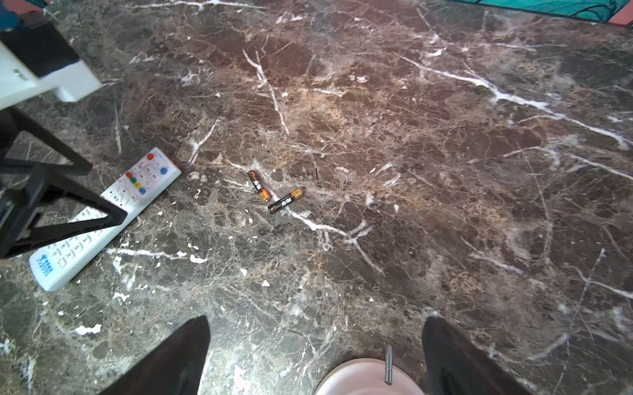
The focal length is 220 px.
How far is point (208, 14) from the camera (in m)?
0.38
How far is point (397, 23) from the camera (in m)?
0.33
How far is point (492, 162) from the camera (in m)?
0.25
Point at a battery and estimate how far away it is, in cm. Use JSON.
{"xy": [295, 195], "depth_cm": 25.9}
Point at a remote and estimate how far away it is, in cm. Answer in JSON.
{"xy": [58, 261], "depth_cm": 25.0}
